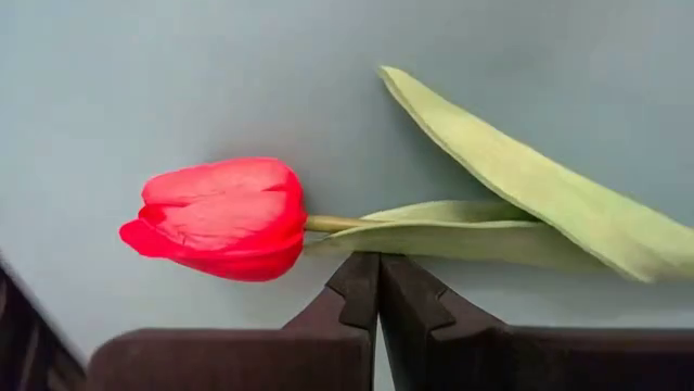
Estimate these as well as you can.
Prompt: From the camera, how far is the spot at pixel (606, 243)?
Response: That's 8.1 cm.

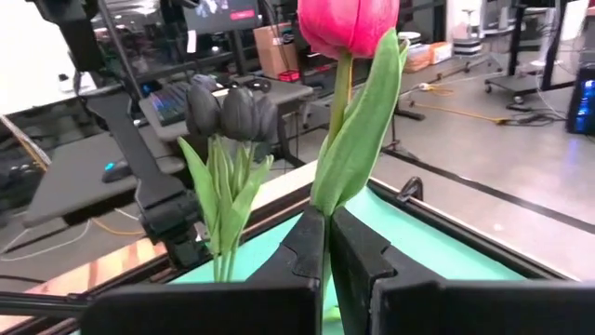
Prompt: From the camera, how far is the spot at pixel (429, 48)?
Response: That's 445.6 cm.

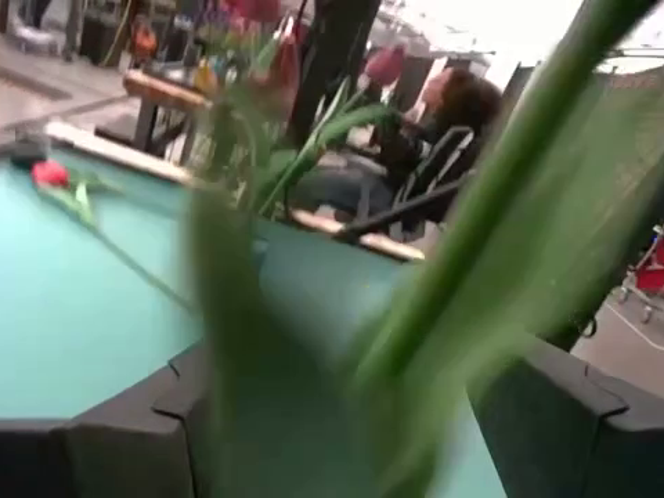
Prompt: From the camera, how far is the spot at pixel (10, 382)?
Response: That's 32.7 cm.

